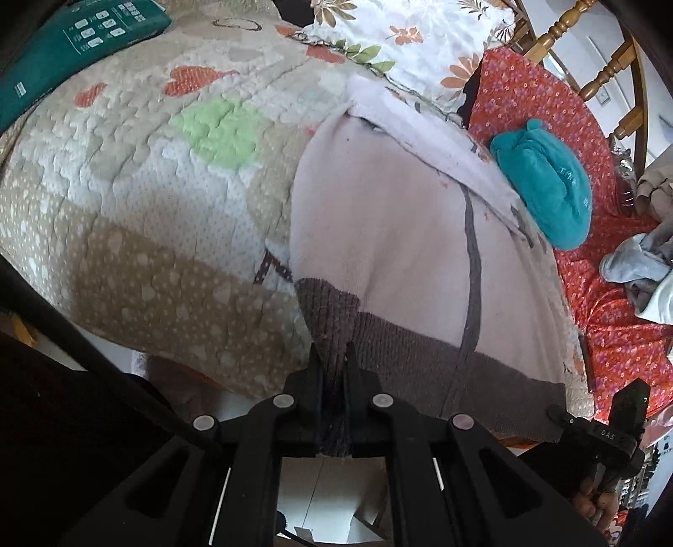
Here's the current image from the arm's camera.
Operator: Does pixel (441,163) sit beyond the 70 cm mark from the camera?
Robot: no
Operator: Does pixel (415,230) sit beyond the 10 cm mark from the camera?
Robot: yes
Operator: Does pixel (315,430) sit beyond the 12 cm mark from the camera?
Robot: no
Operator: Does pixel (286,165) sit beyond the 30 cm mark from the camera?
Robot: no
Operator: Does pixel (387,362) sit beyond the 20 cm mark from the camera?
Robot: no
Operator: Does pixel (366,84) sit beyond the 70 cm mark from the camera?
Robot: no
